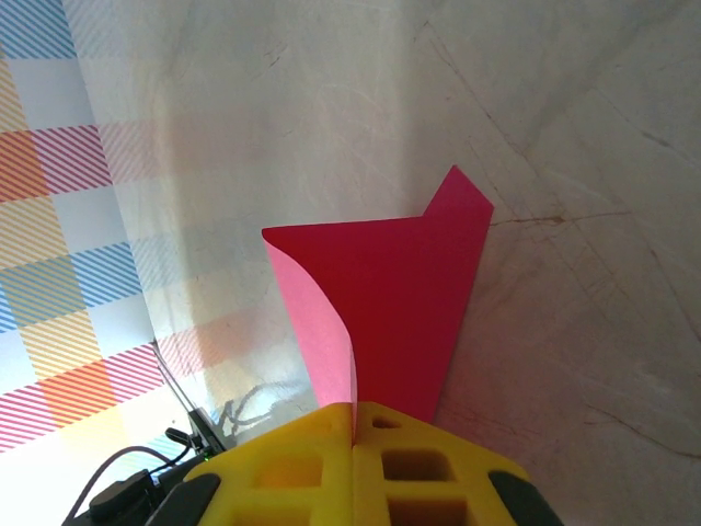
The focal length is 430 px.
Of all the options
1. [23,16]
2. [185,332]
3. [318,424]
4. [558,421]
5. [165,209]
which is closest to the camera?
[318,424]

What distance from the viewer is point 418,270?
116 millimetres

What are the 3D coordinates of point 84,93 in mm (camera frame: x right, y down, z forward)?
(-367, -240, 599)

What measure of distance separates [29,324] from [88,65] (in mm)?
372

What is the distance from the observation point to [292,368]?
241 millimetres

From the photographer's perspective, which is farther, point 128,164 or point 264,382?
point 128,164

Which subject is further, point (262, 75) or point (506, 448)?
point (262, 75)

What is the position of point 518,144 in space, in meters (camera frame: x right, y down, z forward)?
(0.039, -0.027, 0.096)

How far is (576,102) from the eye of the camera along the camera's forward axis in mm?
84

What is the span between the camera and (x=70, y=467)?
68.0 cm

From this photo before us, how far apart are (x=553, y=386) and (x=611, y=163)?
0.181 ft

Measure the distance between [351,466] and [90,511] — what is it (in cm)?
44.4

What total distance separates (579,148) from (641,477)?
0.240 feet

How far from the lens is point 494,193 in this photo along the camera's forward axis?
0.105 metres

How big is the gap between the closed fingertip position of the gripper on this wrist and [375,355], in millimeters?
27

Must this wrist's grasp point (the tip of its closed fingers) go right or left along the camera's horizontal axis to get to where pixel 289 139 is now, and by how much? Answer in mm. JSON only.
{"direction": "left", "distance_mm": 24}

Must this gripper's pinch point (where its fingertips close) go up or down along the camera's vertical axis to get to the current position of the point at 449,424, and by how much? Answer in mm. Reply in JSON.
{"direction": "down", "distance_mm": 18}

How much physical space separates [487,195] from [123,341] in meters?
0.719

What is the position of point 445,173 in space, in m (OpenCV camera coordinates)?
(0.027, -0.024, 0.115)

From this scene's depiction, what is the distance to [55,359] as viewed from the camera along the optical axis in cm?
63.8

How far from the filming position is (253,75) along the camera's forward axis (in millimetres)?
185

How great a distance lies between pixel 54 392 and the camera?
64.6 centimetres

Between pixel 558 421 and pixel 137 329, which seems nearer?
pixel 558 421

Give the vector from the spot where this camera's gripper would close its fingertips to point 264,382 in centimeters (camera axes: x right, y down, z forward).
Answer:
(-5.6, 4.4, 19.6)

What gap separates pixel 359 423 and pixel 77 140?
2.231 feet

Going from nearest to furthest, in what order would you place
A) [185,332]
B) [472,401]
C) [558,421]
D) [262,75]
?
[558,421] → [472,401] → [262,75] → [185,332]

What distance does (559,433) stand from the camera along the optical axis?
108 mm
